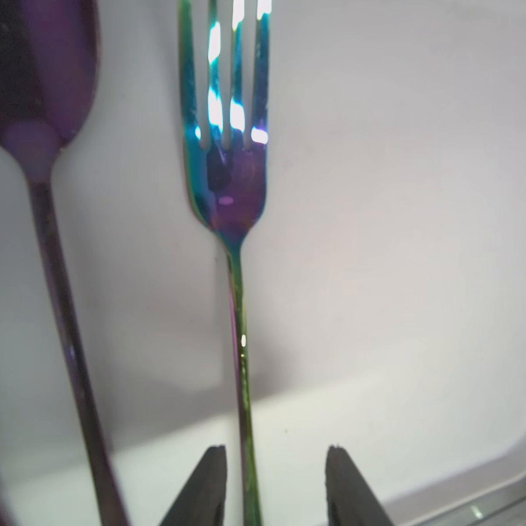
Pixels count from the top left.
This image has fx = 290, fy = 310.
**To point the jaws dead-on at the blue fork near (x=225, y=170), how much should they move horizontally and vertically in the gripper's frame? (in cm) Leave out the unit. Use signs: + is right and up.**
-1.4, 7.5

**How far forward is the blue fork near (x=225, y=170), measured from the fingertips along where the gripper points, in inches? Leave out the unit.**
1.1

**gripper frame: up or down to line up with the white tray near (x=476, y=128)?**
up

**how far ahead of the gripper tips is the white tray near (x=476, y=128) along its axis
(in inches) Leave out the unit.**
2.7

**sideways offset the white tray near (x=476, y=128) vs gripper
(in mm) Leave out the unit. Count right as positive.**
82

